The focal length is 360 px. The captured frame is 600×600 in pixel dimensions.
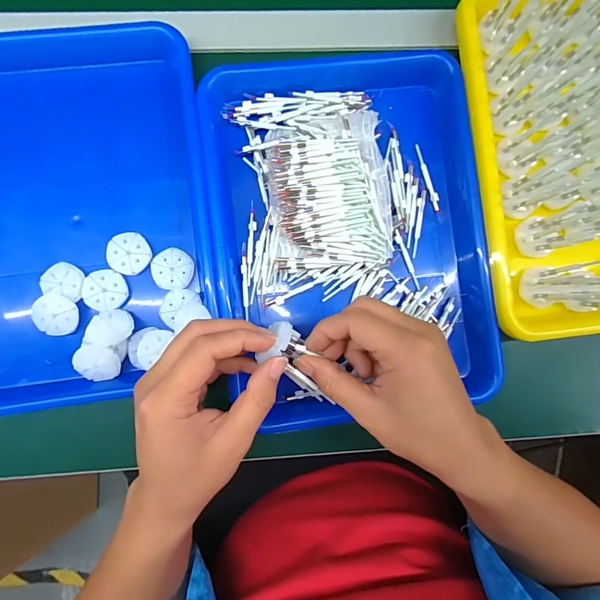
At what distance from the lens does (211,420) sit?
246mm

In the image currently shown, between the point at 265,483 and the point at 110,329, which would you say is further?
the point at 265,483

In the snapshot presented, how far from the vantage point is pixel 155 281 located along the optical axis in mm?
332

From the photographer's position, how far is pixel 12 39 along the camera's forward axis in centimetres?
31.7

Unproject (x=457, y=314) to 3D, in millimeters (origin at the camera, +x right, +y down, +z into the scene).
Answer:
(154, 14, 349)

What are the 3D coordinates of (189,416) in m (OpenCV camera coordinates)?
(-0.071, 0.075, 0.231)

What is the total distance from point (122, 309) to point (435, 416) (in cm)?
27.7

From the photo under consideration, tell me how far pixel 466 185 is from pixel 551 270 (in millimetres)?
107

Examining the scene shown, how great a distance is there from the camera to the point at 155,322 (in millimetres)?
334

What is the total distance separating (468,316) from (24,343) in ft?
1.370

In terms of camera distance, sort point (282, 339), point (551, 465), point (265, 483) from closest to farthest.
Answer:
point (282, 339), point (265, 483), point (551, 465)

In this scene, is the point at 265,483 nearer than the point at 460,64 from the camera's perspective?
No

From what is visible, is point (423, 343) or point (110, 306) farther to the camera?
point (110, 306)

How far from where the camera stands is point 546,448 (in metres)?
0.563

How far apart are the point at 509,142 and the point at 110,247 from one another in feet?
1.235

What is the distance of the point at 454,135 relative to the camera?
13.42 inches

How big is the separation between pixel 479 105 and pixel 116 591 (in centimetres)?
49.6

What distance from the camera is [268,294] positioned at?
0.342 metres

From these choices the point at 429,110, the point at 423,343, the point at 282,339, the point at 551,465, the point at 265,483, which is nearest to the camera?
the point at 423,343

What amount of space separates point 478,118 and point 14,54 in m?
0.426

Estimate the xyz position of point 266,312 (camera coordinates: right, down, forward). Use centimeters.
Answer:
(-3.2, 1.2, 34.4)

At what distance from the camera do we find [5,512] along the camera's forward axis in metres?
0.729

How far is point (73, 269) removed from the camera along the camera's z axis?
1.083ft
